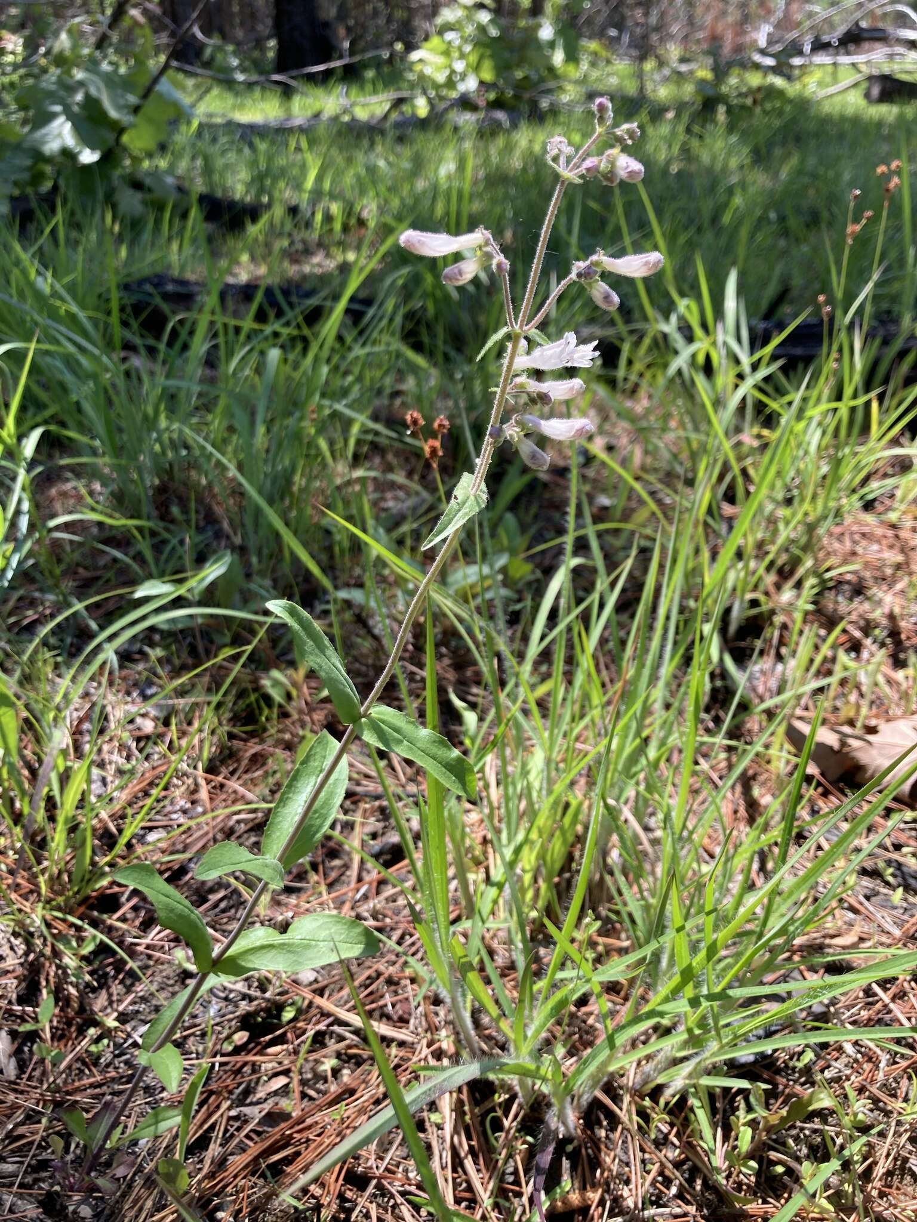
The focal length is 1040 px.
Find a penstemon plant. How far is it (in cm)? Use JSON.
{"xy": [387, 721], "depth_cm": 34.2}
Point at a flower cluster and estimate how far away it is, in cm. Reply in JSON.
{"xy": [579, 274], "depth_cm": 34.0}
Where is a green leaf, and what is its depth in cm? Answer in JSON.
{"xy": [299, 945], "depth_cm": 34.7}
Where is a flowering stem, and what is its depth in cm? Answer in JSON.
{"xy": [393, 660], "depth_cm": 32.6}
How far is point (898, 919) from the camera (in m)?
0.45
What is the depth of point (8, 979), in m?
0.41
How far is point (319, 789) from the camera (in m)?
0.34
